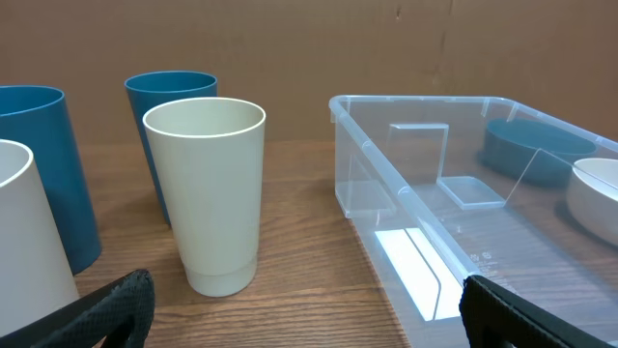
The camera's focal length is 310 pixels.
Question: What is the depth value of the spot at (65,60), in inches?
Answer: around 19.3 in

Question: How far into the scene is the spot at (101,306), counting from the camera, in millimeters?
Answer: around 72 mm

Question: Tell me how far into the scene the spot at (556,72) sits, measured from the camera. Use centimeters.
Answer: around 65.1 cm

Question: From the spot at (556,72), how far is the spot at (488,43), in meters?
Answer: around 0.187 m

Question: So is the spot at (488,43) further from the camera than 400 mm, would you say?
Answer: yep

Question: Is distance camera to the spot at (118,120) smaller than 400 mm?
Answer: nope

